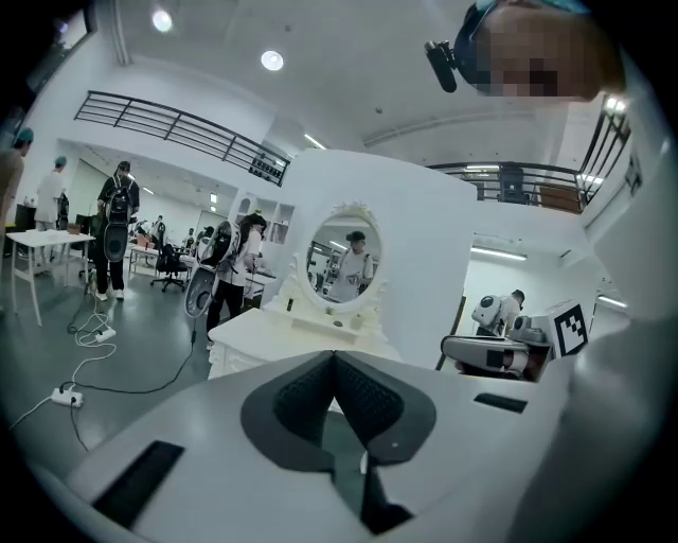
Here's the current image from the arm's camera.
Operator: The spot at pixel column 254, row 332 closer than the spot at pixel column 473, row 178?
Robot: yes
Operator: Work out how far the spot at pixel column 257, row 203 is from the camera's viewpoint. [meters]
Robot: 2.31 meters
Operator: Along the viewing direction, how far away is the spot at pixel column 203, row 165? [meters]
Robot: 2.57 meters
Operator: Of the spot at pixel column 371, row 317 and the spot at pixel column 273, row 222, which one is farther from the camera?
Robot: the spot at pixel column 273, row 222
